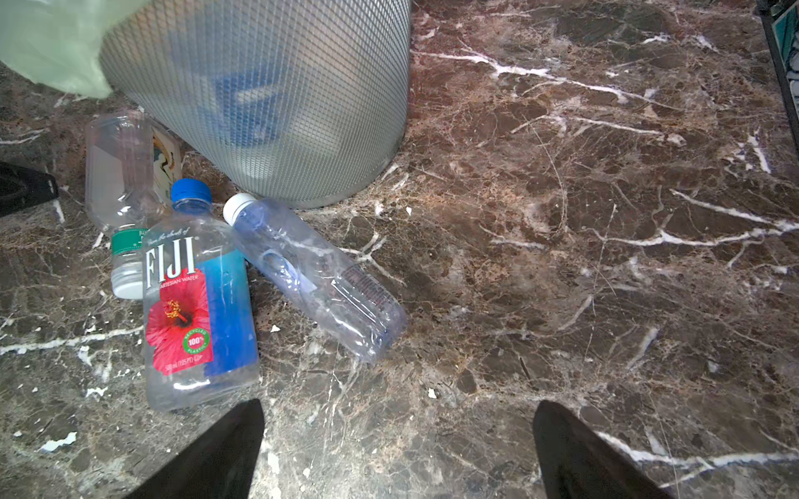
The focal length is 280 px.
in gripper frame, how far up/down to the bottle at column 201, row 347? The TCP, moving up or down in the gripper's own frame to center on the bottle at column 201, row 347, needs to go 2 inches down.
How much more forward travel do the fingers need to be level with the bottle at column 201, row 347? Something like 3 inches.
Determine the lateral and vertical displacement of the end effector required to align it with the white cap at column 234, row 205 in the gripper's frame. Move 5 inches left and 1 inch up to align with the white cap at column 234, row 205.
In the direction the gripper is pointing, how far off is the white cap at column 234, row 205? Something like 7 inches.
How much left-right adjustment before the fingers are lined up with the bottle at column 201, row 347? Just about 5 inches left.
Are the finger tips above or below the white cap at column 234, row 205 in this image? In the image, the finger tips are below the white cap at column 234, row 205.
